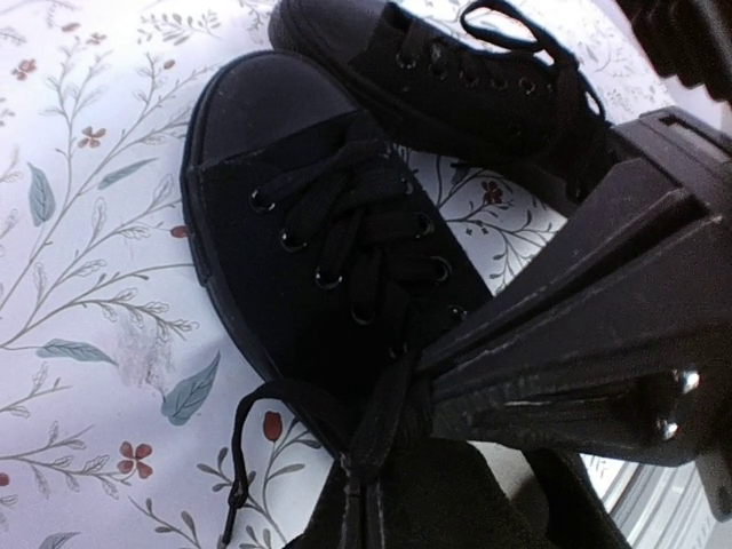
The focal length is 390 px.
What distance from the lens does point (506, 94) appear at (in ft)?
0.556

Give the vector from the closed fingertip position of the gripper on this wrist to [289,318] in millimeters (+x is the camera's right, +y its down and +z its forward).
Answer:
(-23, -37, 24)

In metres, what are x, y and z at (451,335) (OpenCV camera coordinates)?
(0.020, 0.015, 0.085)

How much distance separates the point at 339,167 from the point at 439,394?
3.00 inches

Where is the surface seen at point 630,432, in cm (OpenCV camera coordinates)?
(6.4, 3.9, 7.2)

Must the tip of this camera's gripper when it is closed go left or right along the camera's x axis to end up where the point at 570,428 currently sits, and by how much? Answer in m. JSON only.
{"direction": "right", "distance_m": 0.049}

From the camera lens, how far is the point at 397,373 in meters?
0.090

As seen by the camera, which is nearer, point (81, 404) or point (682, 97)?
point (81, 404)

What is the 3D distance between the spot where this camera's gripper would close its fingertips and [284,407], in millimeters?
54

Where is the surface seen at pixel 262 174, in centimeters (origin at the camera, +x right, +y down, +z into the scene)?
(-3.2, -3.1, 12.1)

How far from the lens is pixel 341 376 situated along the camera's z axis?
0.116 metres

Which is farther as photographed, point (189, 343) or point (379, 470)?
point (189, 343)

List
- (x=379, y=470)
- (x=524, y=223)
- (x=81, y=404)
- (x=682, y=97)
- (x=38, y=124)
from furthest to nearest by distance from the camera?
1. (x=682, y=97)
2. (x=524, y=223)
3. (x=38, y=124)
4. (x=81, y=404)
5. (x=379, y=470)

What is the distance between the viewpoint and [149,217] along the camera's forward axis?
0.143 m

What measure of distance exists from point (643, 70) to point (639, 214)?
0.566m

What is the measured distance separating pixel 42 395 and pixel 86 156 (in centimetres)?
10.4

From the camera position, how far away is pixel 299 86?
13.5 centimetres

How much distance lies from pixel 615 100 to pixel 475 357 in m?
0.397

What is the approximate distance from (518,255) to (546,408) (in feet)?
0.437

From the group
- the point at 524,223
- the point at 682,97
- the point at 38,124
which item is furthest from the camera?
the point at 682,97

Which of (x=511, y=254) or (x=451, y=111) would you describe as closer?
(x=451, y=111)

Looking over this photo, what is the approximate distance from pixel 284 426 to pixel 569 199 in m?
0.188

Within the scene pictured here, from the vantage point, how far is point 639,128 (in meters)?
0.080

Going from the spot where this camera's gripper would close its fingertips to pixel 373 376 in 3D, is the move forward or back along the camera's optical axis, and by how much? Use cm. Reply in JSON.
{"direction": "forward", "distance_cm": 2.3}

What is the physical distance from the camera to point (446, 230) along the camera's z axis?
13.2cm

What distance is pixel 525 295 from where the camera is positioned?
0.244 feet

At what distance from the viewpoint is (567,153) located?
0.171m
